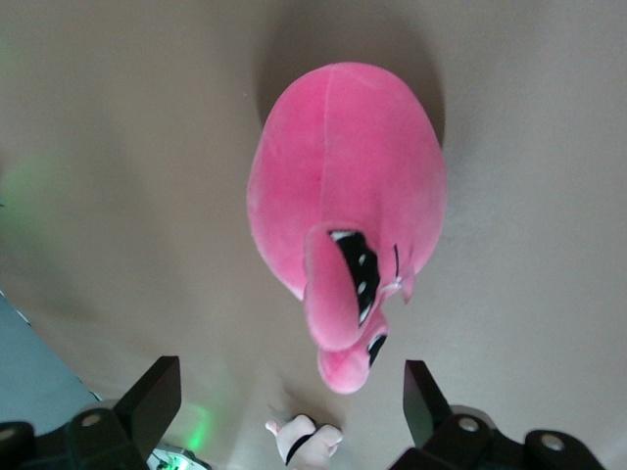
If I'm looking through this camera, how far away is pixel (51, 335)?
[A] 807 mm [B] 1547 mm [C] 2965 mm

A

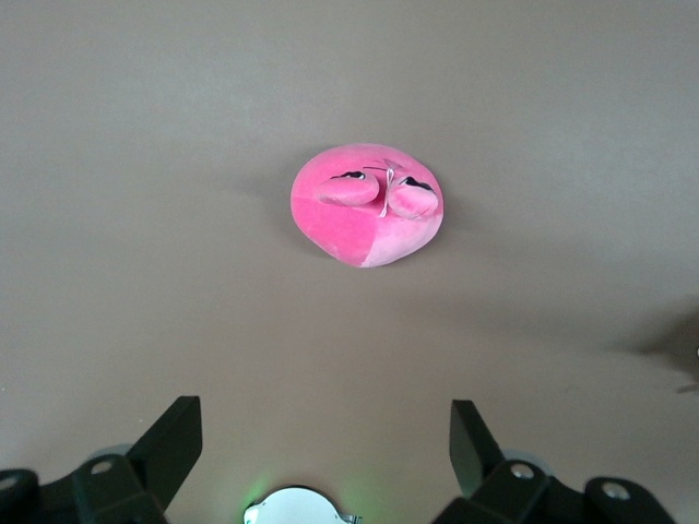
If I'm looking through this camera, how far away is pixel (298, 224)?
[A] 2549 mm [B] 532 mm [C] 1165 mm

B

